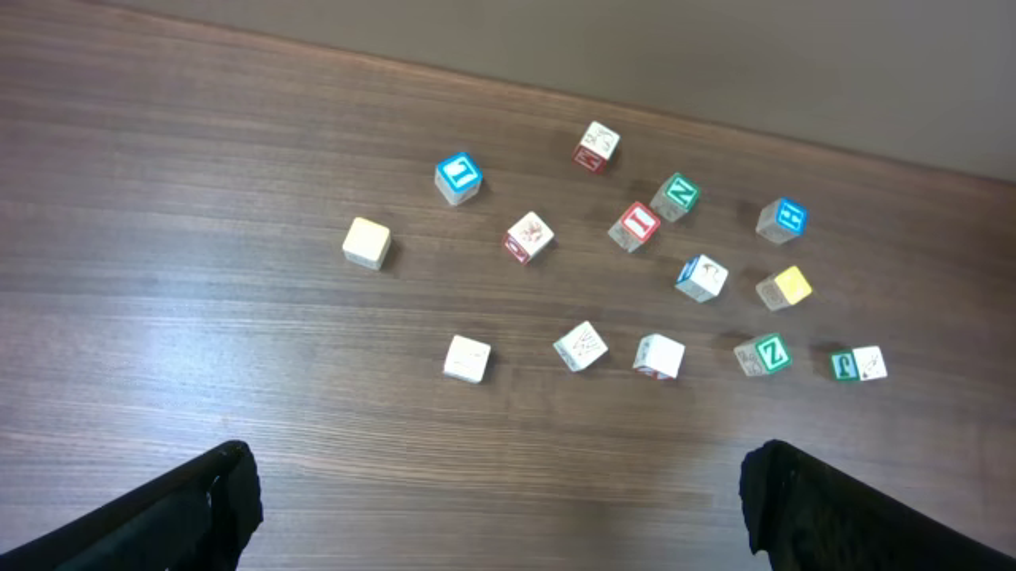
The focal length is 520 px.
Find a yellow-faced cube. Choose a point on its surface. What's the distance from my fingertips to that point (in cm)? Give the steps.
Where the fingertips would meet: at (504, 469), depth: about 9.5 cm
Yellow-faced cube: at (369, 238), depth: about 41.8 cm
Ahead = object depth - fingertip depth = 41.8 - 9.5 = 32.3 cm
Right of the fingertips: about -11.3 cm
Down from the fingertips: about -7.3 cm
Distance = sqrt(ahead^2 + right^2 + down^2) = sqrt(32.3^2 + (-11.3)^2 + (-7.3)^2) = 35.0 cm
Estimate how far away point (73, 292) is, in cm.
39.5
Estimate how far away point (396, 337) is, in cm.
43.2
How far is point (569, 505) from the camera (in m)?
0.423
